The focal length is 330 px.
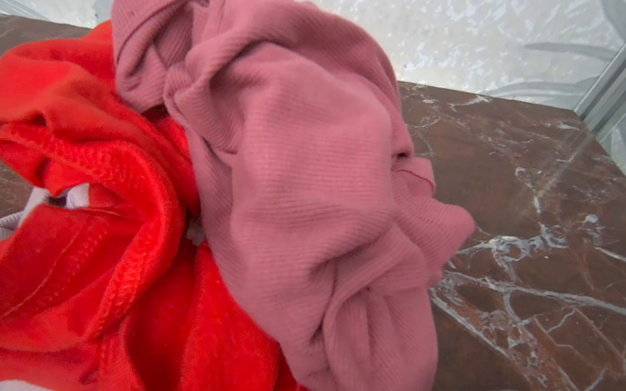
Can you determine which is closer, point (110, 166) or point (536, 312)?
point (110, 166)

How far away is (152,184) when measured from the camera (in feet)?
0.345

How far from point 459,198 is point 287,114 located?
0.703 feet

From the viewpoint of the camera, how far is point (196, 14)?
5.46 inches

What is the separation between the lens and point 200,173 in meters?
0.118

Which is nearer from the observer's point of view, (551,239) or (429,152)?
(551,239)

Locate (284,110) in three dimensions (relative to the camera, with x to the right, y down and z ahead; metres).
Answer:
(-0.009, -0.024, 0.105)

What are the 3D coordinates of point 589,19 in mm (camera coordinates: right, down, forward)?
(292, -173, 399)

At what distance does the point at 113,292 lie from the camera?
0.319 feet

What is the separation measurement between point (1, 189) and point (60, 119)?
16.9 cm

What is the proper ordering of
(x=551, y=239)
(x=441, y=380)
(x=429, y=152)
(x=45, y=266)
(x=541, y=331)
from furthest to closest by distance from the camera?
1. (x=429, y=152)
2. (x=551, y=239)
3. (x=541, y=331)
4. (x=441, y=380)
5. (x=45, y=266)

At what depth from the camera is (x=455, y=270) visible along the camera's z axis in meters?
0.225

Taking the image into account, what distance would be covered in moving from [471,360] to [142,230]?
0.583 ft

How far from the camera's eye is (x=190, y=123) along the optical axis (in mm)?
116

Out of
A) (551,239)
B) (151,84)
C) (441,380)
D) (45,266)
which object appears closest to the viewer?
(45,266)

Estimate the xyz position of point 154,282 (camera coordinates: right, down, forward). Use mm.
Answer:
(-57, 29, 113)

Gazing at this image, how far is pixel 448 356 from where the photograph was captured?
0.182m

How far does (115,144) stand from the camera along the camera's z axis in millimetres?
105

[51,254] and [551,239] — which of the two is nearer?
[51,254]

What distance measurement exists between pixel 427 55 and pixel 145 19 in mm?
369

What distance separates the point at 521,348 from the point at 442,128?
0.210 m

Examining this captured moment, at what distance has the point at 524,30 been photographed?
408 millimetres
